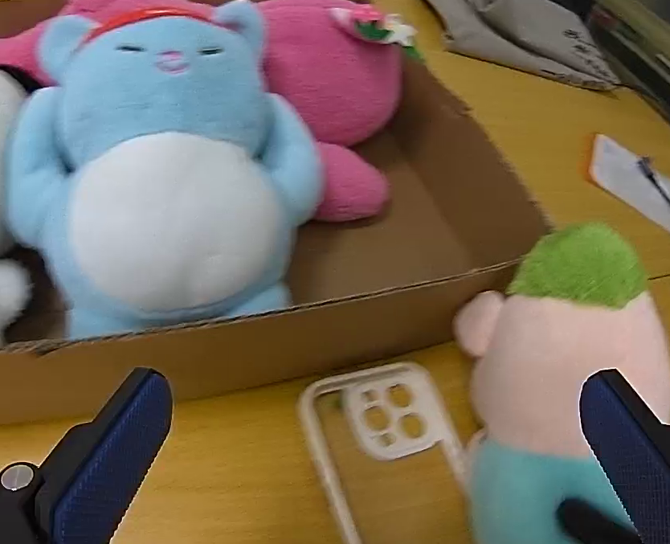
Operator: camera to the surface at (2, 177) distance pls
Measure in cm.
Robot: Approximately 19.6 cm.
Operator: What's the camera's distance to the surface at (338, 178)? Measure in cm.
Robot: Approximately 31.2 cm.
Operator: Checking: how far is the surface at (661, 280) from my camera right now? Measure in cm.
Robot: Approximately 38.2 cm.
Operator: The surface at (44, 334) — depth? Measure in cm.
Robot: Approximately 23.2 cm.
Operator: What's the distance from my viewpoint to the surface at (409, 194)? Measure in cm.
Robot: Approximately 37.1 cm.
Operator: How much distance separates the camera from the surface at (600, 515)? Measure in cm.
Robot: Approximately 15.1 cm.
